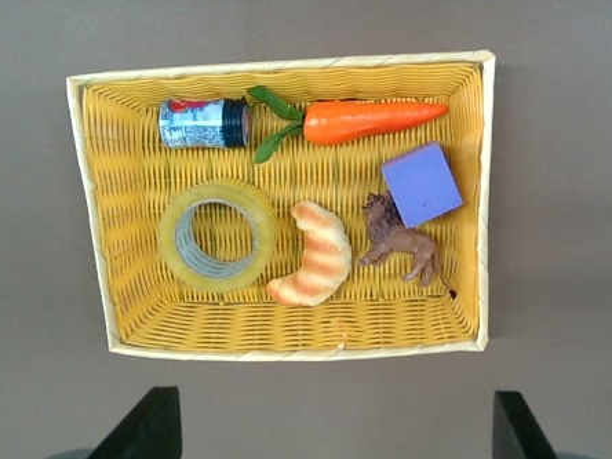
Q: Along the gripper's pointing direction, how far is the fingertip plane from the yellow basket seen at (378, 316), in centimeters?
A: 39.8 centimeters
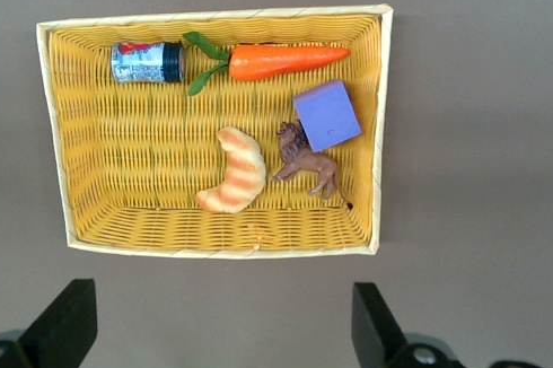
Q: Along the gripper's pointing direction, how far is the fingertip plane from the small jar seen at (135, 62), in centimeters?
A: 34.9 centimeters
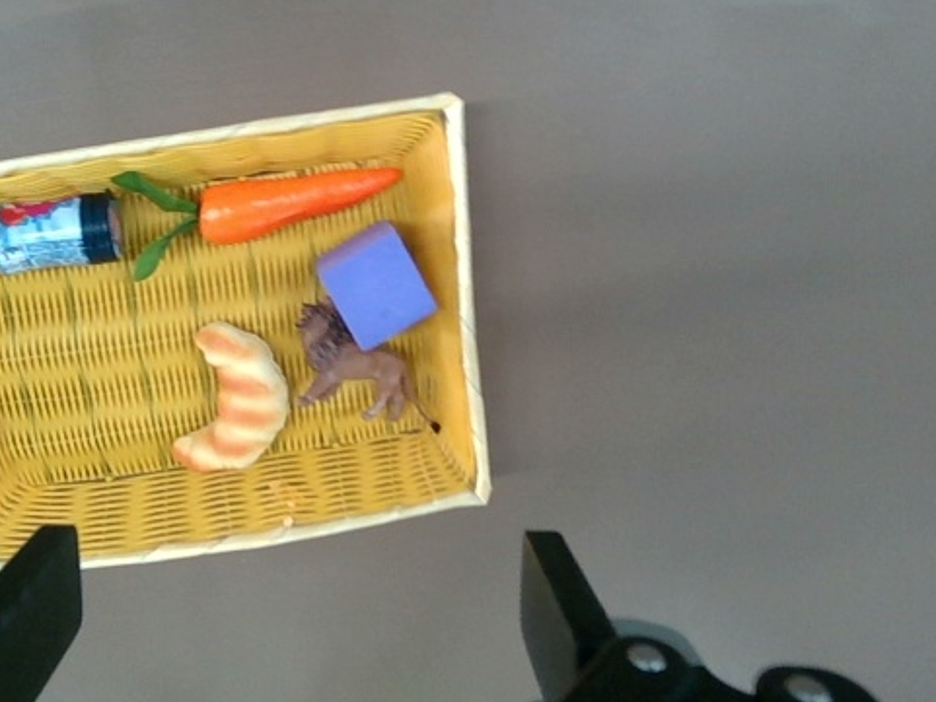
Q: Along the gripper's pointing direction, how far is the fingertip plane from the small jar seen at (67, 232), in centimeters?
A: 33.1 centimeters
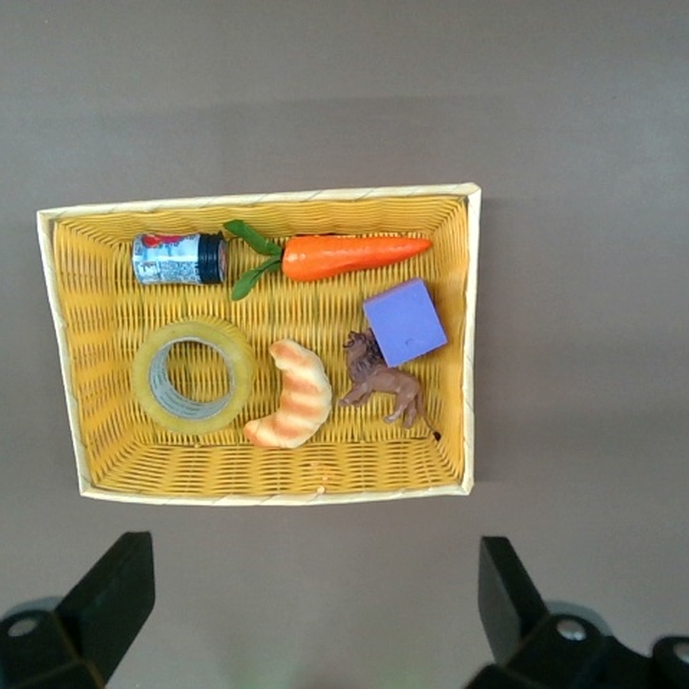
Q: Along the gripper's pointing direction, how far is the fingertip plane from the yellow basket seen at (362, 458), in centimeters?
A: 40.0 centimeters
